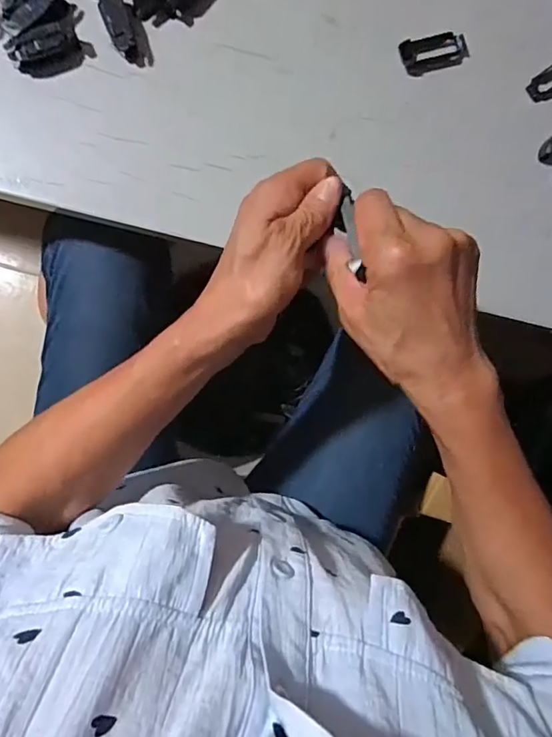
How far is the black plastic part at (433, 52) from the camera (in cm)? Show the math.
Endpoints: (400, 61), (466, 42)
Actual size ≈ 5.2 cm
Apparent size = sqrt((466 - 400)^2 + (61 - 42)^2) = 69 px
Focal length ≈ 520 px
Depth = focal length * actual size / apparent size = 520 * 5.2 / 69 = 39.2 cm
